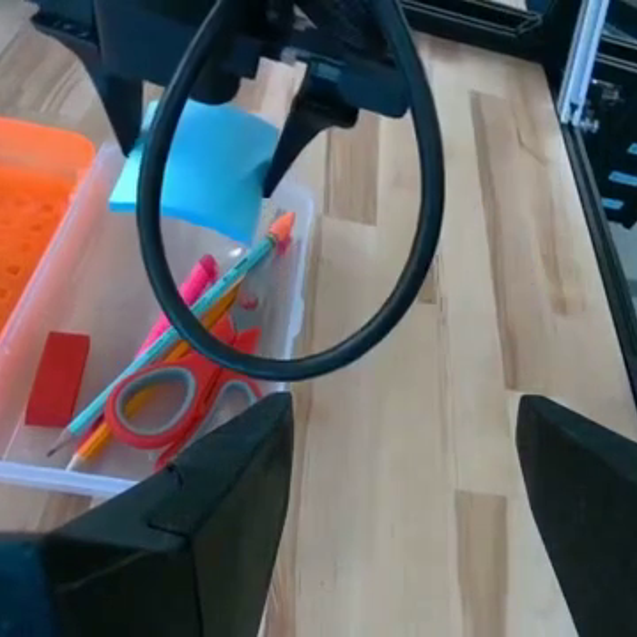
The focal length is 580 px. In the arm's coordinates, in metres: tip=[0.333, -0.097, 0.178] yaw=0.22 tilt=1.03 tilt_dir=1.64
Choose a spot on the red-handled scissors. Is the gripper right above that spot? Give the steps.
Red-handled scissors: pixel (209, 383)
Going straight down, the gripper lands at: (287, 620)
Error right in the picture ~ -0.052 m
Error up in the picture ~ 0.104 m
Picture right, in the arm's axes = (cos(yaw), sin(yaw)) = (cos(0.22), sin(0.22)) = (0.976, 0.218)
Picture up, in the arm's axes = (-sin(yaw), cos(yaw)) = (-0.218, 0.976)
Move = error right * picture right + error up * picture up = -0.052 * (0.976, 0.218) + 0.104 * (-0.218, 0.976) = (-0.073, 0.090) m
Target = tip + move = (0.333, -0.097) + (-0.073, 0.090) = (0.260, -0.007) m
Distance to move = sqrt((-0.073)**2 + 0.090**2) = 0.116 m
Lined up (within 0.02 m)? 0.116 >= 0.02, so no
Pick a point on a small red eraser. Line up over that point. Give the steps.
Small red eraser: pixel (61, 372)
Going straight down, the gripper lands at: (287, 620)
Error right in the picture ~ -0.125 m
Error up in the picture ~ 0.105 m
Picture right, in the arm's axes = (cos(yaw), sin(yaw)) = (cos(0.22), sin(0.22)) = (0.976, 0.218)
Picture up, in the arm's axes = (-sin(yaw), cos(yaw)) = (-0.218, 0.976)
Move = error right * picture right + error up * picture up = -0.125 * (0.976, 0.218) + 0.105 * (-0.218, 0.976) = (-0.145, 0.075) m
Target = tip + move = (0.333, -0.097) + (-0.145, 0.075) = (0.188, -0.022) m
Distance to move = sqrt((-0.145)**2 + 0.075**2) = 0.163 m
Lined up before the move (within 0.02 m)? 0.163 >= 0.02, so no
